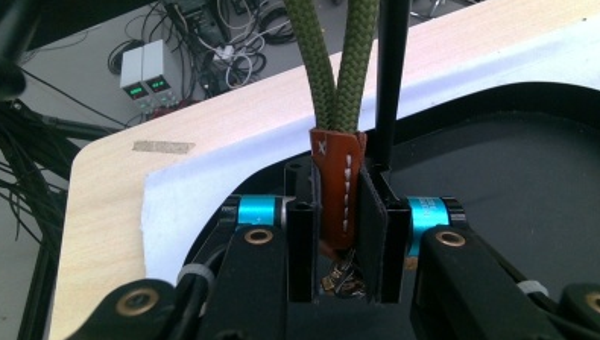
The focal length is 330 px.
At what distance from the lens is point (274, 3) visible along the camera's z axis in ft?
5.15

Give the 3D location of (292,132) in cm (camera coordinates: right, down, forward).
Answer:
(-0.6, -3.1, 28.0)

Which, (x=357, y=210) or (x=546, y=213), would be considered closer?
(x=357, y=210)

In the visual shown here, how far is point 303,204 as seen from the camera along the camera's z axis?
0.08m

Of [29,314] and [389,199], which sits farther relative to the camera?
[29,314]

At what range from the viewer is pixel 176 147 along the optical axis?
1.041ft

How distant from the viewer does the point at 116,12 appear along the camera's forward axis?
3.46 inches

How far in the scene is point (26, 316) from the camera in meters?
0.94

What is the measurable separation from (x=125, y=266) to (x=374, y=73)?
271 mm

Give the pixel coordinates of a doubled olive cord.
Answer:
[354,55]

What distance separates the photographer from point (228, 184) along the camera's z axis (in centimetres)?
26.1

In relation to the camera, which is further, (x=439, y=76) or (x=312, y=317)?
(x=439, y=76)

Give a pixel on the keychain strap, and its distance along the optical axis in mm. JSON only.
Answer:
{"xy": [339, 187], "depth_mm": 88}

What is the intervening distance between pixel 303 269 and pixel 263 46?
58.96 inches

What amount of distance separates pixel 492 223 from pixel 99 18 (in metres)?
0.22

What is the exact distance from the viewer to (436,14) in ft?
3.93

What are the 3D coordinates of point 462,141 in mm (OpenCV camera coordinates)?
(116, -20, 234)

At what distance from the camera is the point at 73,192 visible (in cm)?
31.6

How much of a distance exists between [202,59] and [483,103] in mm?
1400
